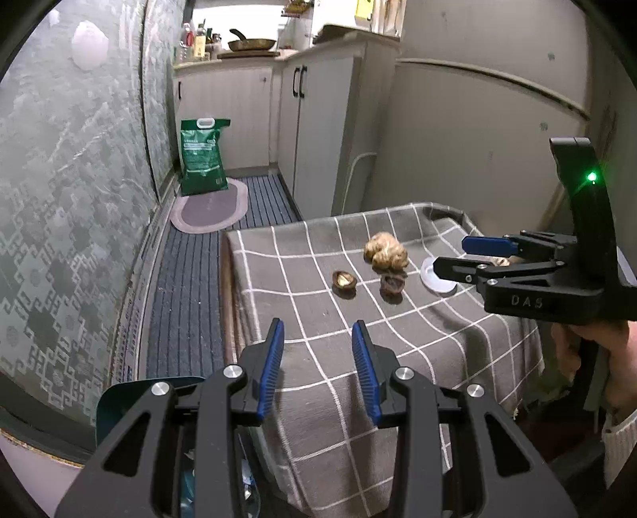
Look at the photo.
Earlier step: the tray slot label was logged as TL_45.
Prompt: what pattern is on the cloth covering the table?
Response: white grid lines on grey

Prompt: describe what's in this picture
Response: A black gripper with blue-tipped jaws faces a table with a grey checked cloth holding a tan lumpy item, two brown shell-like pieces and a white round object, with a kitchen behind and a hand holding another black device at right.

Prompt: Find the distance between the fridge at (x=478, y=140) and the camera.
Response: about 255 millimeters

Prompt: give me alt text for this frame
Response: Gripper view of small brown and tan items on a checked tablecloth in a kitchen.

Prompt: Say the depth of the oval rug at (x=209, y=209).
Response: about 1090 millimeters

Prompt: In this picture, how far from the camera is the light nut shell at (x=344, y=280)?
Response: about 204 millimeters

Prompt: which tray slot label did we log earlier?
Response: The tray slot label logged was TL_45.

